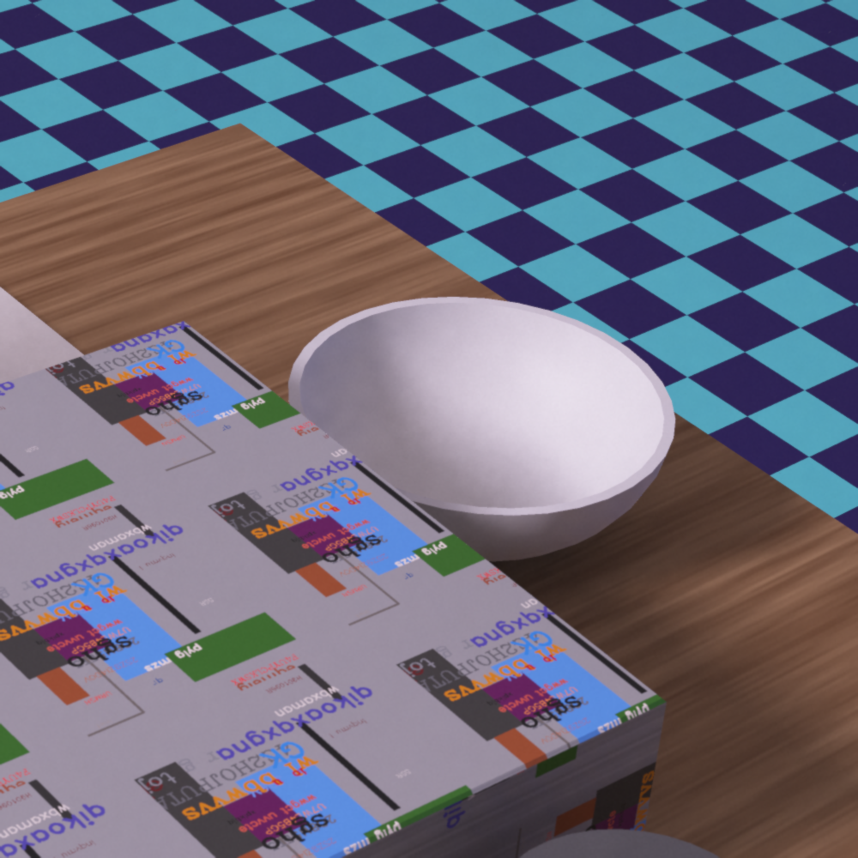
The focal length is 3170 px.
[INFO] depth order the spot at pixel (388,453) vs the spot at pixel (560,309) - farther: The spot at pixel (560,309).
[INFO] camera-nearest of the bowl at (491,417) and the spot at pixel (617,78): The bowl at (491,417).
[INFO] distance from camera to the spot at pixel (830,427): 2.19 metres.
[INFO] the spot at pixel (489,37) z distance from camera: 2.63 metres.
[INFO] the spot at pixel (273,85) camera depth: 2.53 metres.
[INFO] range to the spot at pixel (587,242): 2.37 metres.
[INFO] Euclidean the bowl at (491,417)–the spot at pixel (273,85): 1.69 metres.
